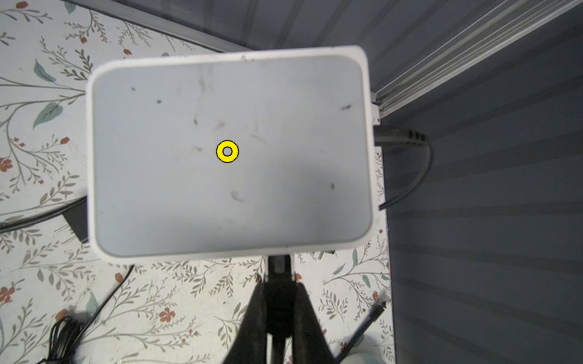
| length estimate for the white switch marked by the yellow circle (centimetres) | 11.2 |
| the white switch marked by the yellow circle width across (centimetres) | 7.4 |
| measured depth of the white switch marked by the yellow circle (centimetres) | 8.1 |
